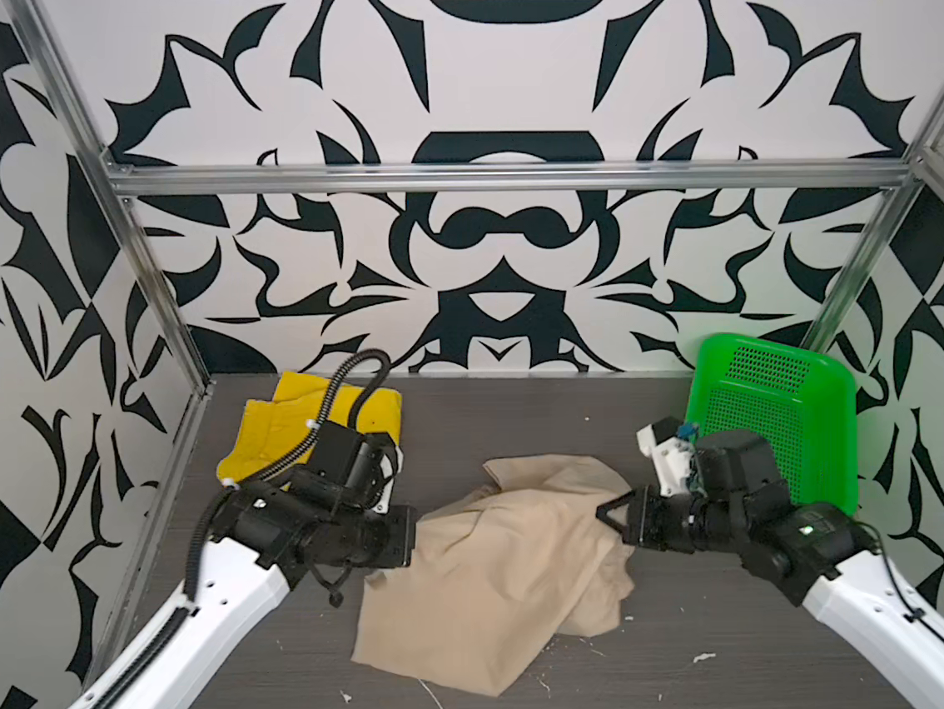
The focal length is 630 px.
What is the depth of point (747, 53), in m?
0.846
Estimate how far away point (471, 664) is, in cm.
85.7
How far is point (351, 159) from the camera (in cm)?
95.5
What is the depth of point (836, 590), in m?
0.499
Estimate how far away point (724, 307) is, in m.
1.179
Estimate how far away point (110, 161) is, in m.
0.940
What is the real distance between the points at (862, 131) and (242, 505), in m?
1.010
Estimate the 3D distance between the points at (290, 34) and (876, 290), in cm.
99.2
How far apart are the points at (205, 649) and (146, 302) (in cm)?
86.1
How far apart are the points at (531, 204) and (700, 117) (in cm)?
27.0
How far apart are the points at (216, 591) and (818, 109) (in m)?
1.004
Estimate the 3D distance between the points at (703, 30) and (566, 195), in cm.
28.0
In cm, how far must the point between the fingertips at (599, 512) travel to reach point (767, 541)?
24.3
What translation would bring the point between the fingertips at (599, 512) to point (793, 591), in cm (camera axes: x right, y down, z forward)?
11.9, 4.0, -23.0
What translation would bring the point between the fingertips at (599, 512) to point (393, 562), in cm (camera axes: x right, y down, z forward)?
-23.7, 3.9, -11.0
